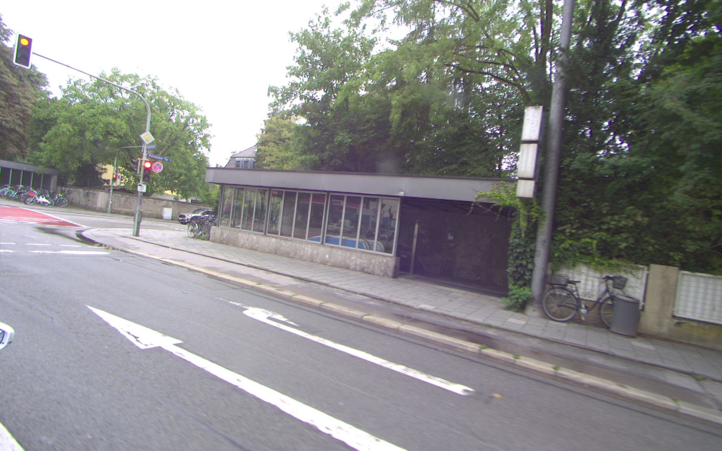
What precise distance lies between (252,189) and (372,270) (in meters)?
8.32

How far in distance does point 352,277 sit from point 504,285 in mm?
6040

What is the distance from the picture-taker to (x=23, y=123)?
43297mm

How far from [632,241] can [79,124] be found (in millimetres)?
35471

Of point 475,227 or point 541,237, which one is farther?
point 475,227

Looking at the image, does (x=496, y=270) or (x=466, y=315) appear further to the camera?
(x=496, y=270)

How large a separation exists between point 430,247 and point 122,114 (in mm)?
29775

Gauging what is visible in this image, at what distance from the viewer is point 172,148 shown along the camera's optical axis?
36071mm

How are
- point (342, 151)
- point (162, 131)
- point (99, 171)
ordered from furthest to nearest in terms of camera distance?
point (99, 171)
point (162, 131)
point (342, 151)

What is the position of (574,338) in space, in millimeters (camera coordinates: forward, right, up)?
(6801, 3886, -1817)

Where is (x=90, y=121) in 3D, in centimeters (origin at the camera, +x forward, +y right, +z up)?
(2860, -2096, 845)

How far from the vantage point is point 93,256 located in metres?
9.23

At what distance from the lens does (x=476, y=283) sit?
1297cm

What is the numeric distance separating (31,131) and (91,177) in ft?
32.6

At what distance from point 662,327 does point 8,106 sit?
59.7m

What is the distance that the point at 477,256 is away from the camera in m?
13.9

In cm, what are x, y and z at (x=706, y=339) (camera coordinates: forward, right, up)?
(724, 671, -194)

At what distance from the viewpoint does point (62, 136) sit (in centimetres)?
2840

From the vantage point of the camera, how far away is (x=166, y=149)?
38.3 metres

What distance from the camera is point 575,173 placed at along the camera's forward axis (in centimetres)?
846

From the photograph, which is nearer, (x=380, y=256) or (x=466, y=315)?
(x=466, y=315)

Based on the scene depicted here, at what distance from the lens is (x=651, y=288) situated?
7710mm

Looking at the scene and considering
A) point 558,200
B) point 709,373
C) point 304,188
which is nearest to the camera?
point 709,373
